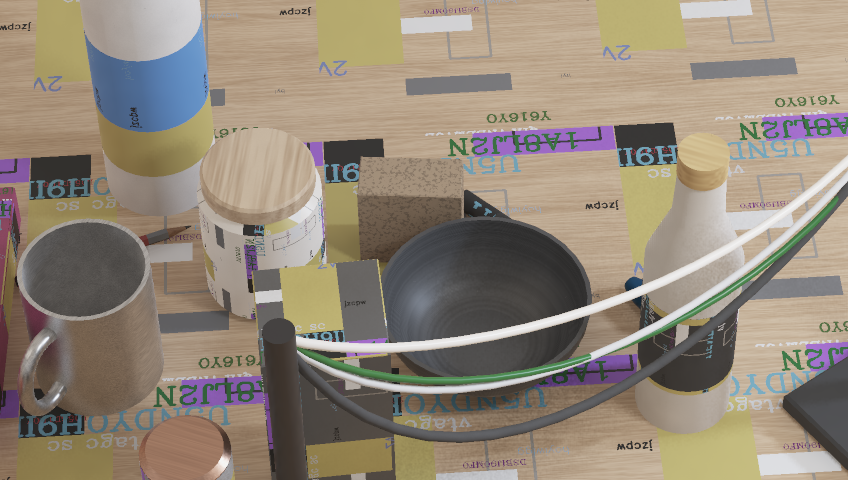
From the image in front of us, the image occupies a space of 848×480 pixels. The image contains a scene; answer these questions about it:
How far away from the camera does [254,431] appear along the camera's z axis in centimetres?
174.5

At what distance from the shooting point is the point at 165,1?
1.724 meters

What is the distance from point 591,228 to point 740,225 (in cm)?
10.0

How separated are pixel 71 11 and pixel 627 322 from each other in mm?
487

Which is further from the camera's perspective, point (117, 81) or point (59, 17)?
point (59, 17)

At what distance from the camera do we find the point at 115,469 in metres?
1.728

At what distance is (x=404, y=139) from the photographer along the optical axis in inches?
75.08

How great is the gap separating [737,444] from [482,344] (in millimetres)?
178

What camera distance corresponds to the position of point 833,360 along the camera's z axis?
5.823 ft

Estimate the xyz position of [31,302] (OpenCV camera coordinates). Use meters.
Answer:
(-0.241, 0.038, 1.692)

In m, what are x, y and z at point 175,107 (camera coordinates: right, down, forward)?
(-0.162, -0.086, 1.791)

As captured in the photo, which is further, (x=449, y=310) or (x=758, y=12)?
(x=758, y=12)

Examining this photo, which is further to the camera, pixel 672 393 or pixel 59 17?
pixel 59 17

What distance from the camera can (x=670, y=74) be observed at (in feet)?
6.376

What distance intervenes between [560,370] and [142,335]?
0.358 m

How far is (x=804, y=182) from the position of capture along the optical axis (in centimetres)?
187.5

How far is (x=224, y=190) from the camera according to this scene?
5.680 feet
